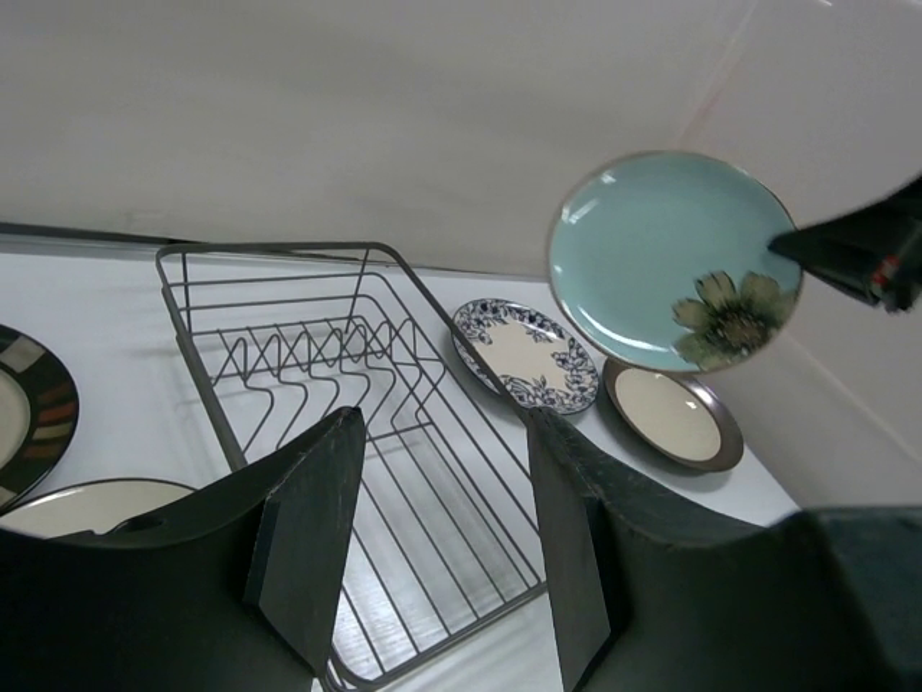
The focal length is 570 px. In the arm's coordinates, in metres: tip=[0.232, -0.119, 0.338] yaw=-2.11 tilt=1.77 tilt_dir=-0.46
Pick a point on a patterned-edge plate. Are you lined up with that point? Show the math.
Patterned-edge plate: at (39, 404)
Going straight down, the gripper lands: below the picture
Gap right in the picture ~ -0.236 m
Gap up in the picture ~ 0.214 m
Picture right, in the arm's axes = (cos(yaw), sin(yaw)) = (cos(-2.11), sin(-2.11)) = (-0.513, -0.858)
Picture up, in the arm's axes = (-sin(yaw), cos(yaw)) = (0.858, -0.513)
Move = gap right * picture right + gap up * picture up = -0.236 * (-0.513, -0.858) + 0.214 * (0.858, -0.513) = (0.305, 0.093) m
Goal = tip + move = (0.232, -0.119) + (0.305, 0.093) = (0.537, -0.026) m
Distance to move = sqrt(0.305**2 + 0.093**2) = 0.319 m
Lined up (within 0.02 m)? 0.319 >= 0.02, so no
